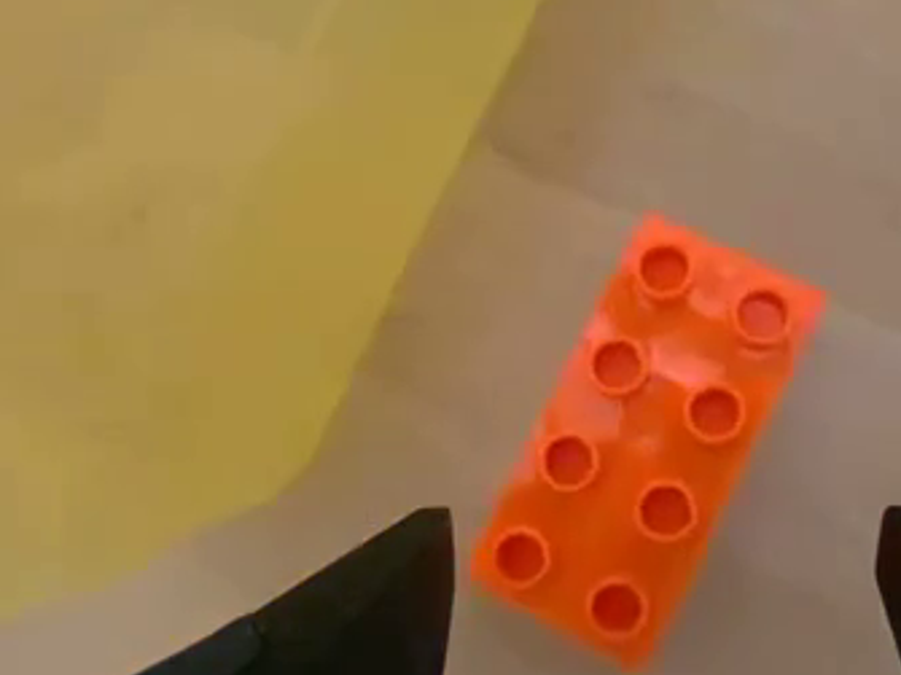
How far past the fingertips, in the pointing direction, is the orange studded block?
2.0 cm
How much should the claw move across and up or down to aim at the orange studded block?
Left: 0.2 cm and up: 0.5 cm
